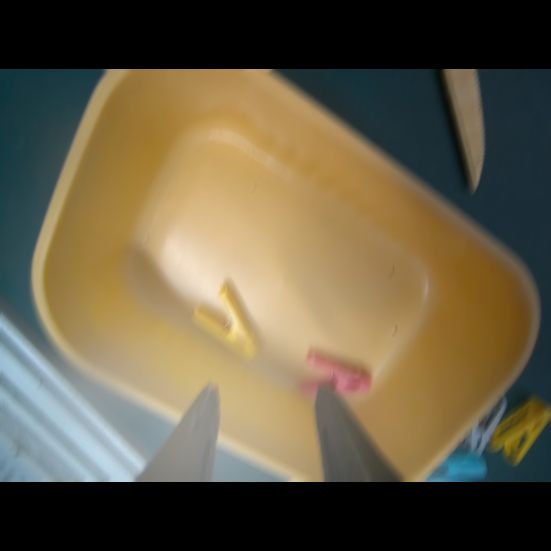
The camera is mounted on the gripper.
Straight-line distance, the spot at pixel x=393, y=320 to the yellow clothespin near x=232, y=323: 13.0 cm.
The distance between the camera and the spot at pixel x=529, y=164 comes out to 18.3 cm.
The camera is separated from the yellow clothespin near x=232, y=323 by 17.8 cm.
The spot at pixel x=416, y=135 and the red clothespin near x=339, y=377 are 18.0 cm apart.
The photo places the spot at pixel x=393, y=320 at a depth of 19.7 cm.
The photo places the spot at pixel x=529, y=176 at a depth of 18.5 cm.
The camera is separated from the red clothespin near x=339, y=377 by 19.6 cm.
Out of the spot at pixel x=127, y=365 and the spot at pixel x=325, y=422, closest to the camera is the spot at pixel x=325, y=422.
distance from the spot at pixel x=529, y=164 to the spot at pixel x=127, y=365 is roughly 30.4 cm
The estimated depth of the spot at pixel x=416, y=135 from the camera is 17.2 cm.
